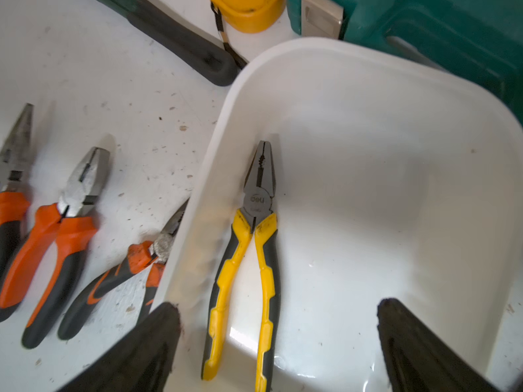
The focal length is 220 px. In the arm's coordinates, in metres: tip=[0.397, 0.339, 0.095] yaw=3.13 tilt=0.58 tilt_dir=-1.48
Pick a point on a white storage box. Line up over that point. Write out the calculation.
White storage box: pixel (406, 169)
Where the gripper would land: (281, 273)
Gap right in the picture ≈ 0.098 m
Gap up in the picture ≈ 0.074 m
Picture right, in the arm's axes = (cos(yaw), sin(yaw)) = (cos(3.13), sin(3.13)) = (-1.000, 0.012)
Picture up, in the arm's axes = (-sin(yaw), cos(yaw)) = (-0.012, -1.000)
Move = gap right × picture right + gap up × picture up = 0.098 × (-1.000, 0.012) + 0.074 × (-0.012, -1.000) = (-0.099, -0.073) m
Goal = tip + move = (0.397, 0.339) + (-0.099, -0.073) = (0.298, 0.266) m
Distance to move = √((-0.099)² + (-0.073)²) = 0.123 m
Lined up before moving (within 0.02 m)? 0.123 ≥ 0.02, so no
